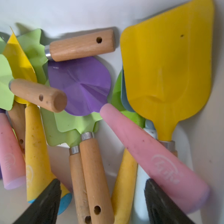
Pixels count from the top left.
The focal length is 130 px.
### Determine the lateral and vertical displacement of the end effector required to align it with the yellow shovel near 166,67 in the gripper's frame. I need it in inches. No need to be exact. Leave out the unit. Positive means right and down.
[2, -3]

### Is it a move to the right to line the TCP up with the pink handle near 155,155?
yes

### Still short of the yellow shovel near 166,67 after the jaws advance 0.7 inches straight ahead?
yes

